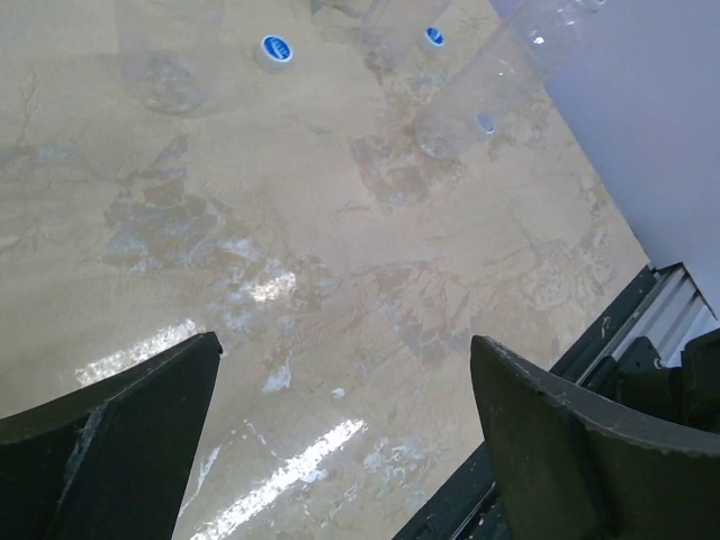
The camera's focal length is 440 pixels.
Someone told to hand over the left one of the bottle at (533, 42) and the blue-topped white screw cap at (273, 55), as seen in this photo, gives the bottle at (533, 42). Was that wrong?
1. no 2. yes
2.
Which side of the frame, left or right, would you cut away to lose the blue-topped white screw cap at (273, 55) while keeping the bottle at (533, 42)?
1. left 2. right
1.
